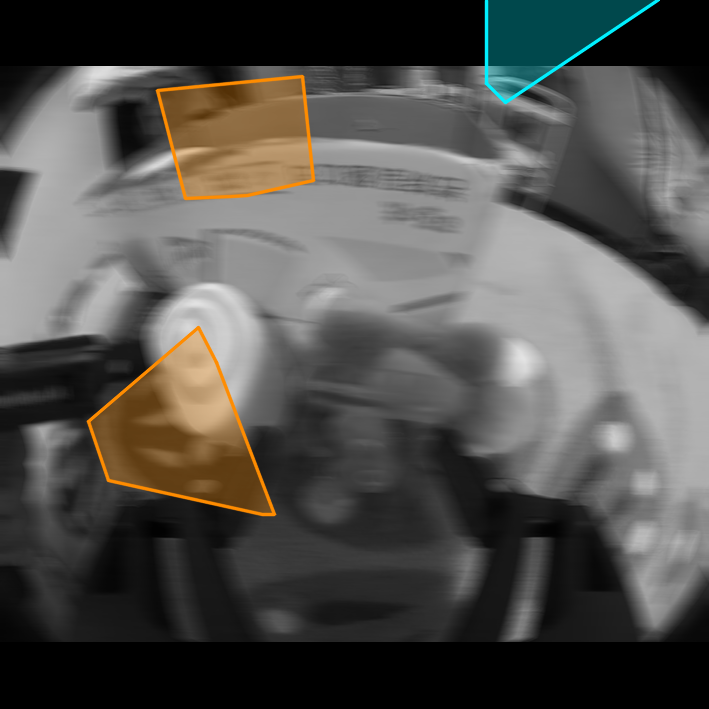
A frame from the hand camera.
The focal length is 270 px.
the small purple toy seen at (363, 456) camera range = 10.8 cm
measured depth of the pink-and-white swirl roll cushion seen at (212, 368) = 9.5 cm
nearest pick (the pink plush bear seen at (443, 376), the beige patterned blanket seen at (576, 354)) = the pink plush bear
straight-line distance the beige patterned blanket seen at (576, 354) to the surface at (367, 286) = 15.9 cm
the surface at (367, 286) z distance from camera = 12.1 cm
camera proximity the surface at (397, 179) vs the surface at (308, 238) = the surface at (397, 179)
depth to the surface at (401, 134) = 15.3 cm
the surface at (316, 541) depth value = 11.5 cm
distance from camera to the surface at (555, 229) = 22.1 cm
